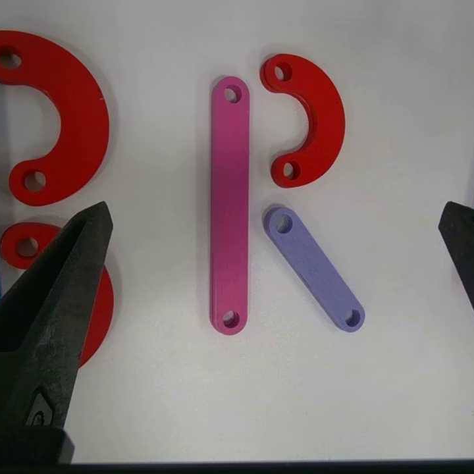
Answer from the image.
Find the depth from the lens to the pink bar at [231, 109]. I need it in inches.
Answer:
8.3 in
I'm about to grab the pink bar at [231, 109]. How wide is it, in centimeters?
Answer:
1.9 cm
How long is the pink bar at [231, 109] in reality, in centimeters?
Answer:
12.9 cm
